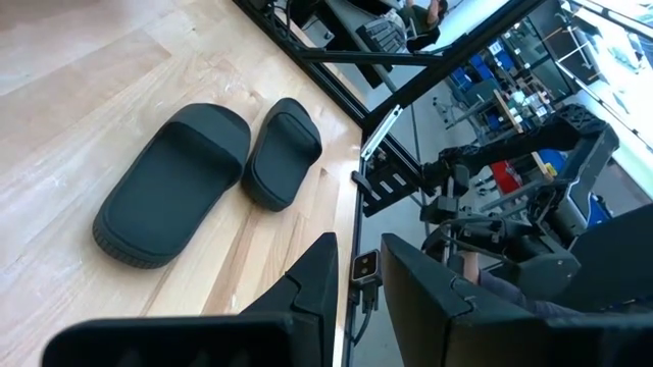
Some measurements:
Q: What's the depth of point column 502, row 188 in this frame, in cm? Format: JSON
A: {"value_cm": 390}
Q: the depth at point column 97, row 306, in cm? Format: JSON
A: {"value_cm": 25}
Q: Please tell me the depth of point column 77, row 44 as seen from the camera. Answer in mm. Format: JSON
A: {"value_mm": 357}
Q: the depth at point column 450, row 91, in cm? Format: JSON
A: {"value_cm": 500}
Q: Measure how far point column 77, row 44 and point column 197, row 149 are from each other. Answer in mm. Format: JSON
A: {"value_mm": 183}
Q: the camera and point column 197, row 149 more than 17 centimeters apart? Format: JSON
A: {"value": true}
